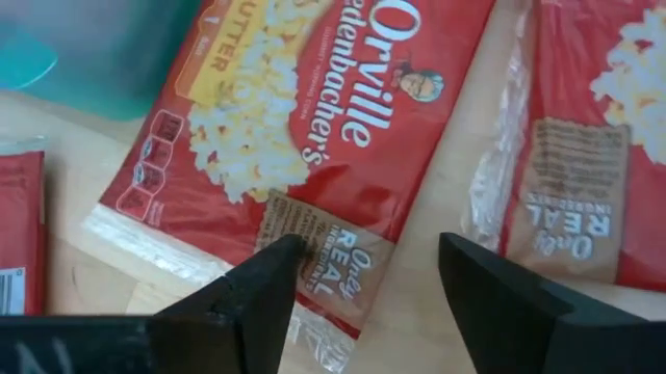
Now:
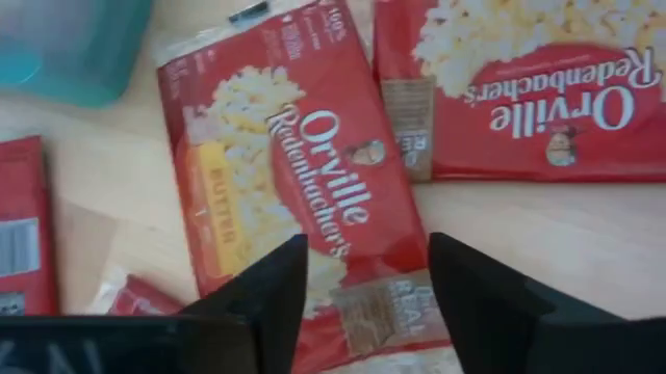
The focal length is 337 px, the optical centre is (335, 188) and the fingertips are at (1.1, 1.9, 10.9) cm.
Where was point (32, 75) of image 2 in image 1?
[41, 76]
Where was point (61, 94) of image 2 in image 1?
[74, 101]
